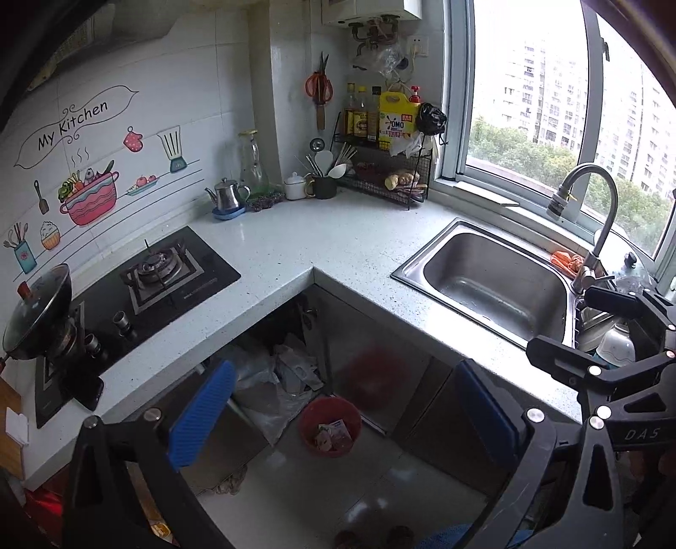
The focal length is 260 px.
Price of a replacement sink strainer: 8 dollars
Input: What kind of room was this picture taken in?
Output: A home kitchen
Input: The yellow jug located at column 395, row 120 — depth (cm)? Reply in plain English.
Output: Depth: 69.4 cm.
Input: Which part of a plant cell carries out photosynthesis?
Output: The chloroplast
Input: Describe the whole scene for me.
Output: A pale countertop wraps around a corner, with a black gas stove on the left and a metal sink under a window on the right. Bottles and utensils stand near the back corner, and a red bin sits on the floor below. Dark gripper arms reach in from the bottom and right, and tall buildings and trees show through the window.
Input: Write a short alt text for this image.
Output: Wide-angle view of a corner kitchen with a stove, a sink and two dark gripper arms in the foreground.
Input: whether point column 312, row 473 is farther from the viewer than point column 407, row 154
Output: Yes.
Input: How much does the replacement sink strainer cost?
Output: The replacement sink strainer costs 8 dollars.
